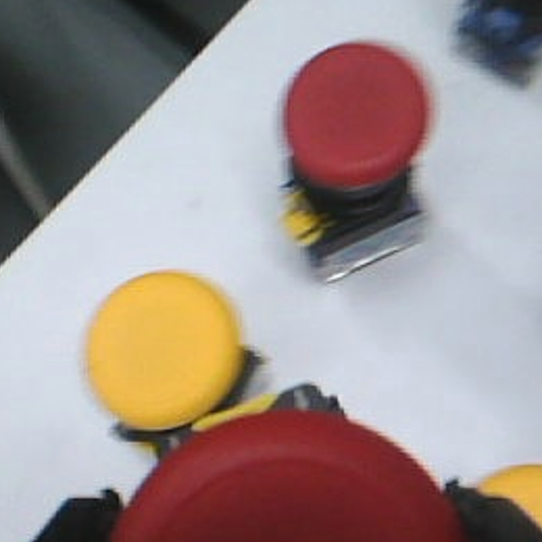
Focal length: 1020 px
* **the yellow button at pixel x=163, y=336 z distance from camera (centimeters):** 23.9
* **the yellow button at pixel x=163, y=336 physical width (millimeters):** 37
